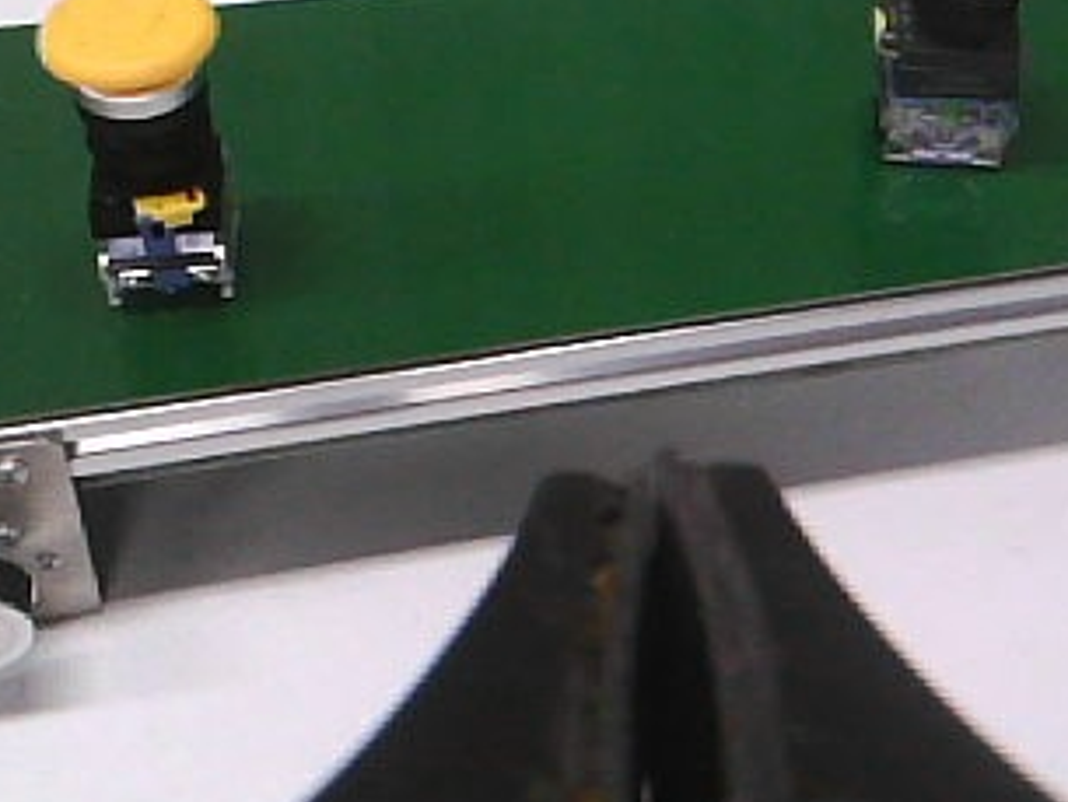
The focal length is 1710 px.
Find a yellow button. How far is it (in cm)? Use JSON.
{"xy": [131, 36], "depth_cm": 37.5}
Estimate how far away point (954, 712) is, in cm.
8.5
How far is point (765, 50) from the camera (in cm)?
49.4
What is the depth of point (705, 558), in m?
0.103
